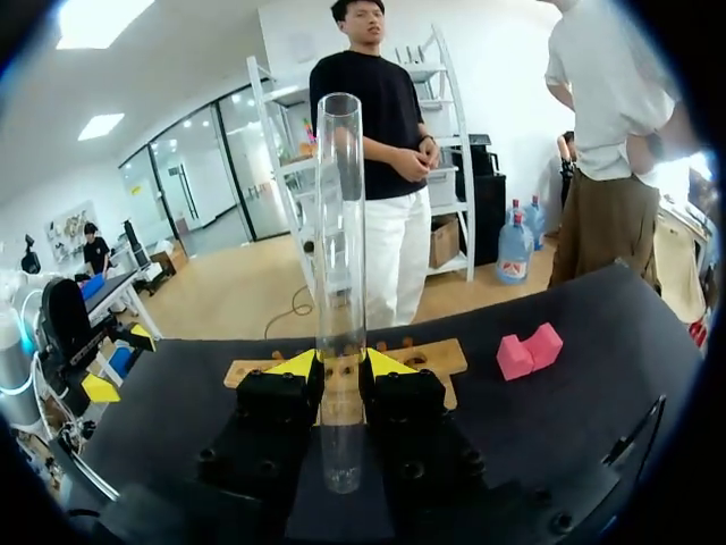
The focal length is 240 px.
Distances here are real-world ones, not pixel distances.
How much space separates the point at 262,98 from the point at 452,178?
47.53 inches

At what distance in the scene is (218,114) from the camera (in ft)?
8.344

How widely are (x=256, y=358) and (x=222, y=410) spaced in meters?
0.107

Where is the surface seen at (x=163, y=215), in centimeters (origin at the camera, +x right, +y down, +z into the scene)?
(-329.4, -88.1, 328.8)

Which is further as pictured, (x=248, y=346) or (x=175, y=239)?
(x=175, y=239)

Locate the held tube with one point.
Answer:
[342,261]

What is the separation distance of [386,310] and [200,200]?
379.3 centimetres

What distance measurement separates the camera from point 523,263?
1323mm

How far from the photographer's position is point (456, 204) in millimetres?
1348

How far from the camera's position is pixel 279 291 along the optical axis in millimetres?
2052

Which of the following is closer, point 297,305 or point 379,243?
point 379,243

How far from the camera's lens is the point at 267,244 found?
3190mm

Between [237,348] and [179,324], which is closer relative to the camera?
[237,348]

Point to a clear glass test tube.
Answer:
(342, 227)

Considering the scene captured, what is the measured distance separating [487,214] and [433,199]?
1.749 feet

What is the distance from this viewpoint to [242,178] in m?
3.046

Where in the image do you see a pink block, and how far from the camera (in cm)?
[524,354], 20.7 cm

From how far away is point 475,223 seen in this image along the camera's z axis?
1.558m

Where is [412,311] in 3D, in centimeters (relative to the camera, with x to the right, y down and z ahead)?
(35.0, 25.9, 126.9)

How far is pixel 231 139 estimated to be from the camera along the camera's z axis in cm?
274.4
